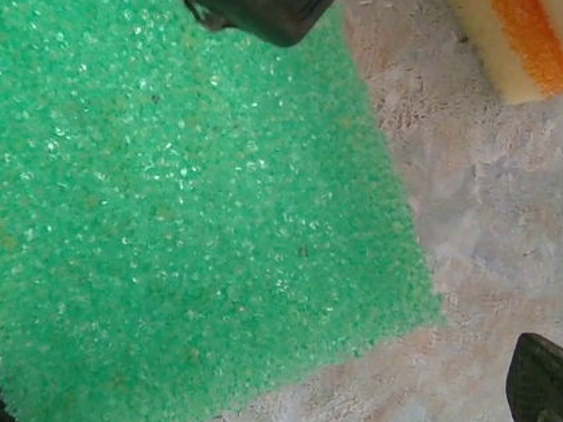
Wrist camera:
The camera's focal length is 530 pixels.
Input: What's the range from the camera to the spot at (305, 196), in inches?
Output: 3.4 inches.
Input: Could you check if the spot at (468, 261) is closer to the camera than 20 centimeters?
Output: Yes.
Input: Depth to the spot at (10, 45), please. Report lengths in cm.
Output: 7.0 centimeters.
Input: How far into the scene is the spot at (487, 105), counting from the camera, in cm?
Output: 13.0 centimeters.
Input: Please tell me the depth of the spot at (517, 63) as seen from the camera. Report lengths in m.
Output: 0.115 meters.
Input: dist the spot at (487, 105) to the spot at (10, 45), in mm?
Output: 107 millimeters.
